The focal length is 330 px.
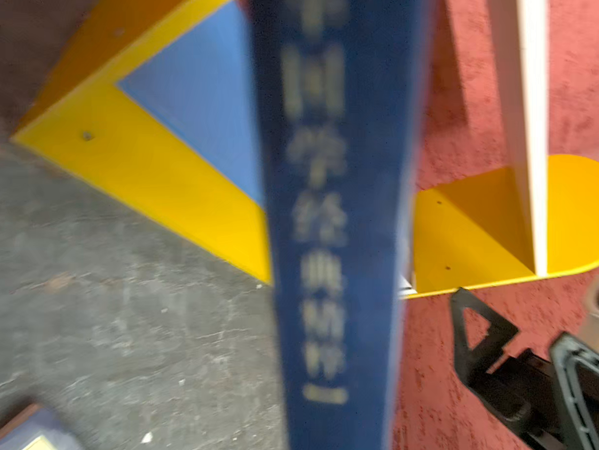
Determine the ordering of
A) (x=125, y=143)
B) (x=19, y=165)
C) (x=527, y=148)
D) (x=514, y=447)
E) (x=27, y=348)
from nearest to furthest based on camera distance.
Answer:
(x=527, y=148) → (x=27, y=348) → (x=19, y=165) → (x=125, y=143) → (x=514, y=447)

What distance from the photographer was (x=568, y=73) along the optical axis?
52.1 cm

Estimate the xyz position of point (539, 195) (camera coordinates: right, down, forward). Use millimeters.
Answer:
(242, -27, 307)

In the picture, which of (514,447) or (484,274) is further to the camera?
(514,447)

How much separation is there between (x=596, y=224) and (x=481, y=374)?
34.9 centimetres

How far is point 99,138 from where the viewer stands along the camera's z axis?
377 millimetres

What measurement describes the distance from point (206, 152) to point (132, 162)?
0.461ft

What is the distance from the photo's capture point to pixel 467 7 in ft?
1.481

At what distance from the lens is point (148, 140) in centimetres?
42.6

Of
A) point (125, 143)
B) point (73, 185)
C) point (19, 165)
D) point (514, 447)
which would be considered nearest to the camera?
point (19, 165)

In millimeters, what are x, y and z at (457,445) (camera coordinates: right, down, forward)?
(372, 484, 714)

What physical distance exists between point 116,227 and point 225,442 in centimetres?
27.9

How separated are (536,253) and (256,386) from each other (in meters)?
0.430

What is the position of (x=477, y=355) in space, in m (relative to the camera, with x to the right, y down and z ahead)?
(0.157, 0.108, 0.269)

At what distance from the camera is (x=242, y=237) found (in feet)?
1.719

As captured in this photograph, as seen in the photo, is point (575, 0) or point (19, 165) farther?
point (575, 0)

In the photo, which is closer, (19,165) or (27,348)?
(27,348)

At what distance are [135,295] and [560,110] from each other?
0.764 m

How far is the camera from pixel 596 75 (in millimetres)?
521

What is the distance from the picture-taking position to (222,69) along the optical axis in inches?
13.88

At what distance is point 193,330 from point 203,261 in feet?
0.285

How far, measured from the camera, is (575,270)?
16.98 inches

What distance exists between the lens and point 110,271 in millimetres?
363
